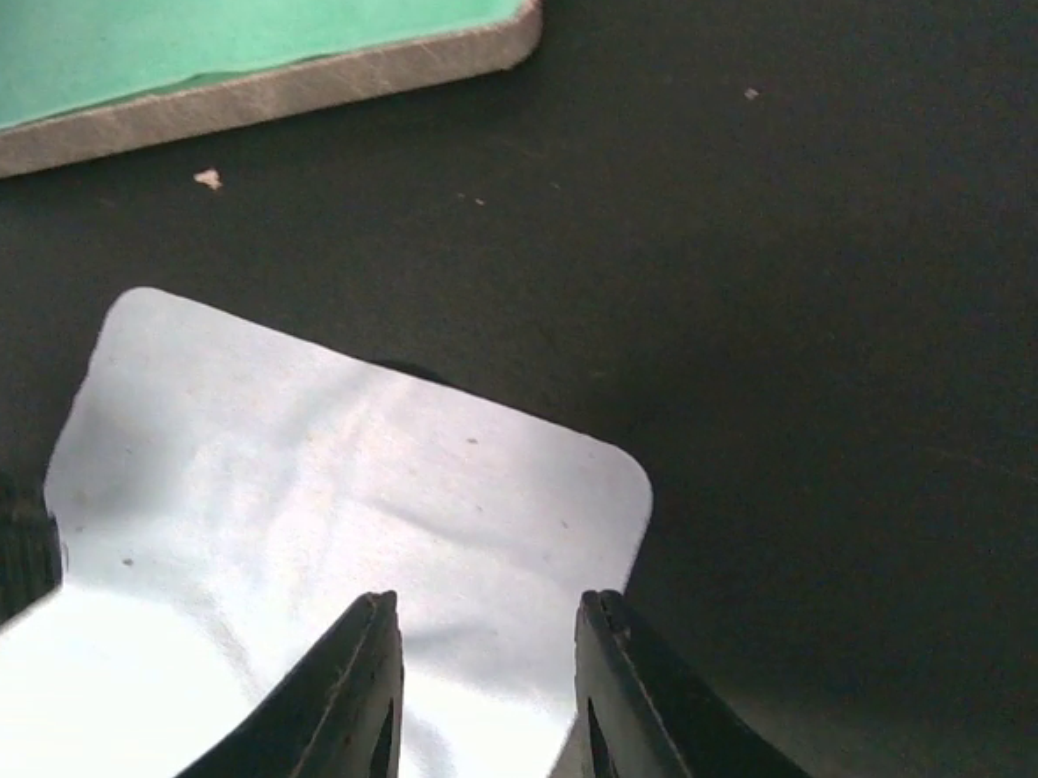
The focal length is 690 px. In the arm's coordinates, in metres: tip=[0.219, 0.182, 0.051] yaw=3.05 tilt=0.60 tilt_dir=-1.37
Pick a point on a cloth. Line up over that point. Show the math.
Cloth: pixel (248, 476)
Where the gripper would land: (529, 580)
Error right in the picture: about -0.063 m
Error up in the picture: about 0.020 m
Picture right, in the arm's axes = (cos(yaw), sin(yaw)) = (cos(3.05), sin(3.05)) = (-0.996, 0.091)
Picture up, in the arm's axes = (-sin(yaw), cos(yaw)) = (-0.091, -0.996)
Move = error right * picture right + error up * picture up = -0.063 * (-0.996, 0.091) + 0.020 * (-0.091, -0.996) = (0.061, -0.026) m
New position = tip + move = (0.219, 0.182) + (0.061, -0.026) = (0.280, 0.156) m
Distance to move = sqrt(0.061^2 + (-0.026)^2) = 0.066 m
Lined up already (within 0.02 m)? 0.066 >= 0.02, so no
